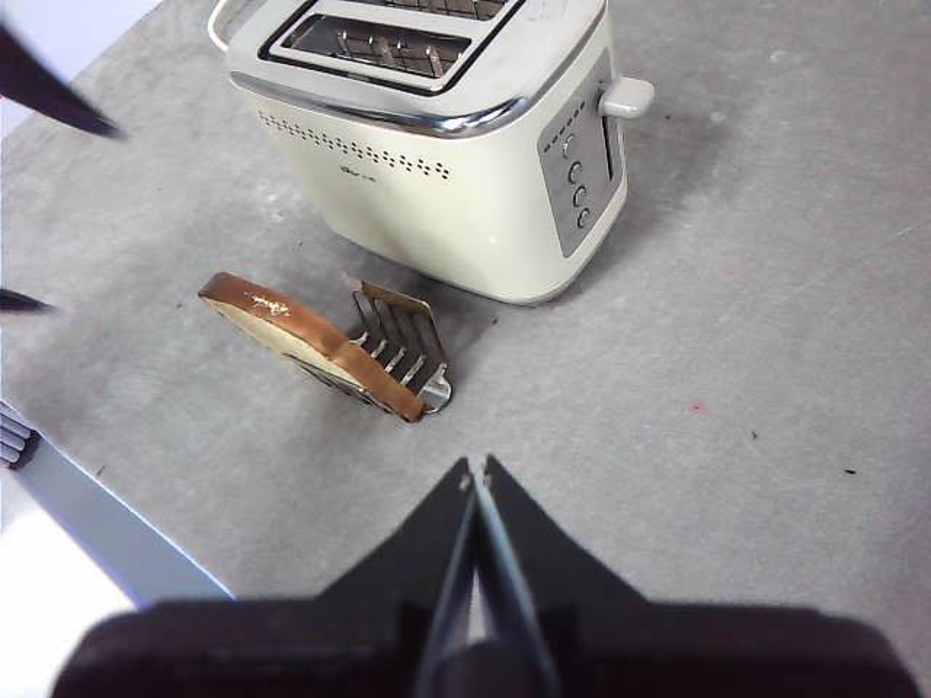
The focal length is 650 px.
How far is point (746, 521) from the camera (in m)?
0.369
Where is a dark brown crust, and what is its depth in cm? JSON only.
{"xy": [227, 290], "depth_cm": 36.4}
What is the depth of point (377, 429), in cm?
46.2
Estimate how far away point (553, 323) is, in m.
0.471
